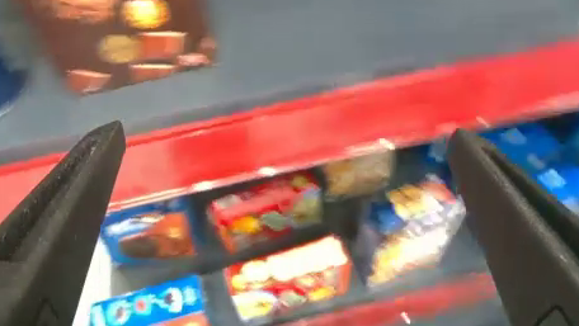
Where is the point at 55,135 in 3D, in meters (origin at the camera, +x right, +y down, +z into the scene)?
(-0.129, -0.015, 0.219)

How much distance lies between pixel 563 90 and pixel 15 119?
32.1 centimetres

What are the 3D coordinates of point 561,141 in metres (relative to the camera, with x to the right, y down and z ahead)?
(0.351, -0.028, 0.572)

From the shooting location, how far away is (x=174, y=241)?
0.564 metres

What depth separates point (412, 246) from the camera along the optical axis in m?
0.504

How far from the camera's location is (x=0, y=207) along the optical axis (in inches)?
8.43

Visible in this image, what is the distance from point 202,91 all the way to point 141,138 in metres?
0.050

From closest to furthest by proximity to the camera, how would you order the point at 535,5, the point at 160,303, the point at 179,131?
the point at 179,131 → the point at 535,5 → the point at 160,303

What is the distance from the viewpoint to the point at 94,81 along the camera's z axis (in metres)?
0.225

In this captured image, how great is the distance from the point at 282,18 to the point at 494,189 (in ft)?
0.728

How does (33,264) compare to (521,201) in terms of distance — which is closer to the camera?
(33,264)

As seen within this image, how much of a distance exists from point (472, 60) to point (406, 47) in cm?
3.9

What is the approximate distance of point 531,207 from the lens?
0.320 feet

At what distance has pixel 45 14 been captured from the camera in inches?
7.33

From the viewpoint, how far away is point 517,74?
0.248 metres

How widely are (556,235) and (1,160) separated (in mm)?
243

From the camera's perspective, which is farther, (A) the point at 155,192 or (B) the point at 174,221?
(B) the point at 174,221

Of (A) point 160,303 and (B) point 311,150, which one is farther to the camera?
(A) point 160,303

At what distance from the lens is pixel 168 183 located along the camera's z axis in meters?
0.226

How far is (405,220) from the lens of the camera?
1.518ft

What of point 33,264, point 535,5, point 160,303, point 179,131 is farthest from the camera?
point 160,303

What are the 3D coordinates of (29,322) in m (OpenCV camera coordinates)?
(-0.046, 0.028, 0.069)

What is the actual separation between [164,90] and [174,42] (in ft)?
0.098
